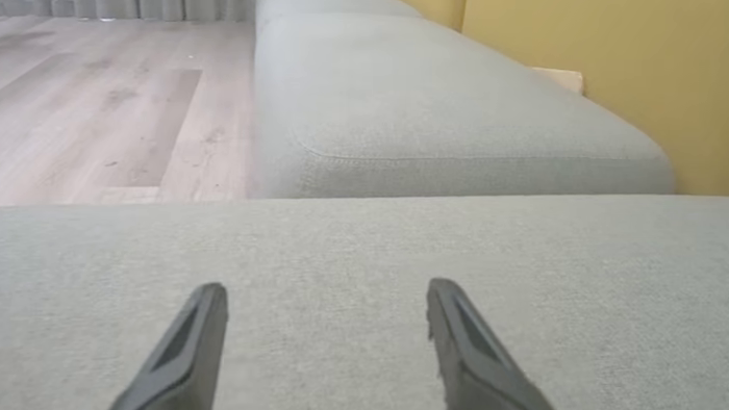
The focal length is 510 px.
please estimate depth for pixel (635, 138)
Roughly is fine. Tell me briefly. Pixel (635, 138) is at a depth of 770 millimeters.
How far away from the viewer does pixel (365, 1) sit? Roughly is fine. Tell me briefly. The camera sees pixel (365, 1) at a depth of 1786 millimeters.
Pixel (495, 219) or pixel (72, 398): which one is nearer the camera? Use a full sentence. Pixel (495, 219) and pixel (72, 398) differ in depth, and the closer of them is pixel (72, 398).
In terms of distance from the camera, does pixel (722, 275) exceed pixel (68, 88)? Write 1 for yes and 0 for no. 0
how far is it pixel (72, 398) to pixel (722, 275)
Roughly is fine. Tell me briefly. The distance from pixel (72, 398) to pixel (722, 275) is 403 millimeters.
